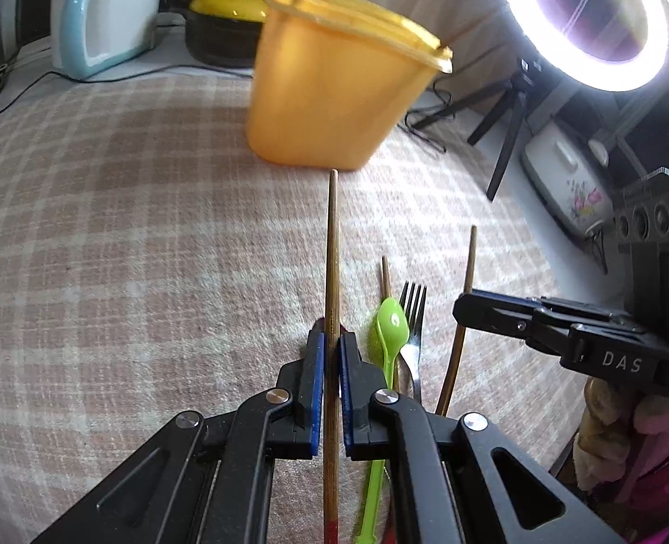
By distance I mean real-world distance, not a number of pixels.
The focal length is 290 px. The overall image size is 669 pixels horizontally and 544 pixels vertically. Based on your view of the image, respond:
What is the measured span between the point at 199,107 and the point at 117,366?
0.789ft

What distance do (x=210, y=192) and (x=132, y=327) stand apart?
11.1 cm

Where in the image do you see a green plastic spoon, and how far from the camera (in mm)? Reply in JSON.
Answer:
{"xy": [392, 327], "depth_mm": 184}

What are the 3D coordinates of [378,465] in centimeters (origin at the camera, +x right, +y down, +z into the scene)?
(2.8, 11.9, 14.7)

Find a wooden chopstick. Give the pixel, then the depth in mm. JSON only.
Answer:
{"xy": [331, 251], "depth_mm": 138}

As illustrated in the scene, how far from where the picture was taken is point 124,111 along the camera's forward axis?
0.192m

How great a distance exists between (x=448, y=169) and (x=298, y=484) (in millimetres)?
369

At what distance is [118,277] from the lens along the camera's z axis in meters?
0.141

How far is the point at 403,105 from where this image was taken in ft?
0.623

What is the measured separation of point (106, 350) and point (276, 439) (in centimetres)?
12.6

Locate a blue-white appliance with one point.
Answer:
[98, 23]

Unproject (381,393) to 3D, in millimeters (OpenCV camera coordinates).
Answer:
(14, 36, 79)

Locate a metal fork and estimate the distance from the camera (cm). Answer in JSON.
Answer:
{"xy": [412, 308], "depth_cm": 21.0}

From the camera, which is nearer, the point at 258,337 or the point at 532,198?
the point at 258,337

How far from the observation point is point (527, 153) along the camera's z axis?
1.599 ft

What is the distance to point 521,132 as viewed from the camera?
70.3 centimetres

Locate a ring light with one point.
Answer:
[594,27]

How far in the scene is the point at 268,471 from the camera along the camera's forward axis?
5.6 cm

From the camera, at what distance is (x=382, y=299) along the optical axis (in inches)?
8.16

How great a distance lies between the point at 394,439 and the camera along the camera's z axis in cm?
6.4

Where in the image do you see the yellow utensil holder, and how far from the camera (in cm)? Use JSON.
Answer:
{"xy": [329, 92], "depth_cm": 16.6}

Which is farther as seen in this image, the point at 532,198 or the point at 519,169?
the point at 519,169
